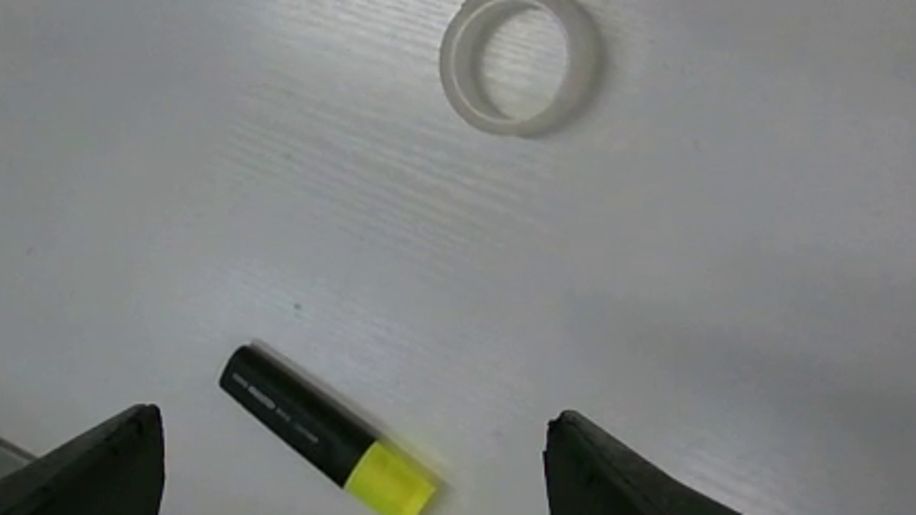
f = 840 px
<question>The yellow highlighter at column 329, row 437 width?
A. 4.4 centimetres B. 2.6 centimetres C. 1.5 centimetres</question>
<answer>B. 2.6 centimetres</answer>
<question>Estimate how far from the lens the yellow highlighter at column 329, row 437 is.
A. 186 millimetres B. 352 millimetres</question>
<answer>B. 352 millimetres</answer>
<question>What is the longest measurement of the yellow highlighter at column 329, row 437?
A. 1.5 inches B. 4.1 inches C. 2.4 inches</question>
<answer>B. 4.1 inches</answer>
